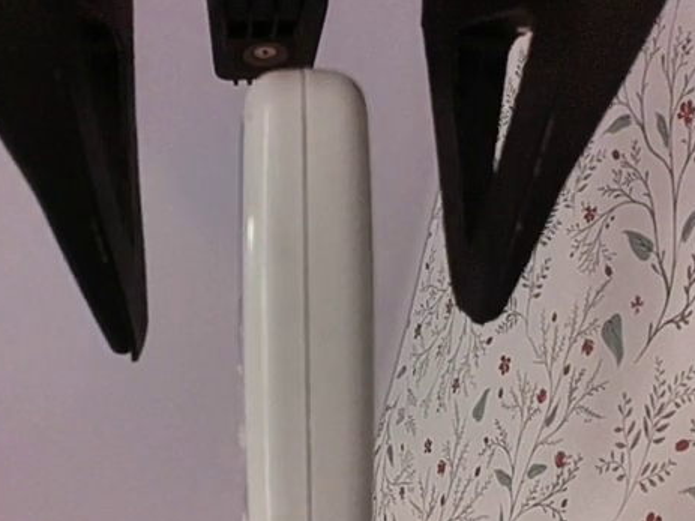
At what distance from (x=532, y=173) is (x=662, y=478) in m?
0.239

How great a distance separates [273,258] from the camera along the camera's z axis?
0.062 m

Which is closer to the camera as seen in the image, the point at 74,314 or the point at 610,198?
the point at 610,198

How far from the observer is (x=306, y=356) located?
0.062 metres

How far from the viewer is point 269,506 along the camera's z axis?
59 mm

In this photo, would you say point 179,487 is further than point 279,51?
Yes

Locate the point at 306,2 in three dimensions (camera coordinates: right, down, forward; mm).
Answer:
(-11, -79, 143)

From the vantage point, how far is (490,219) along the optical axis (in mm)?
95

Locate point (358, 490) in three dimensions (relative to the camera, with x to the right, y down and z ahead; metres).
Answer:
(0.002, 0.029, 0.061)

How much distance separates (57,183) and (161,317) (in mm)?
577

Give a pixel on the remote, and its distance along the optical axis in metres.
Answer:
(305,434), 0.061 metres

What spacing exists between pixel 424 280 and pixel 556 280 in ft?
0.832

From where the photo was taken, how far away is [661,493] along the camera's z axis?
0.221 m

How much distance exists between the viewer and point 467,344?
0.476m

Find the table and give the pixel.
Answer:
(617, 389)

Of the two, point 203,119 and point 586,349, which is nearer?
point 586,349

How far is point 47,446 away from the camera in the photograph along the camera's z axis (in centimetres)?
56.8

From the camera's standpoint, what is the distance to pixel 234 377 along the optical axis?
625 mm

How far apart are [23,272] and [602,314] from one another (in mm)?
630
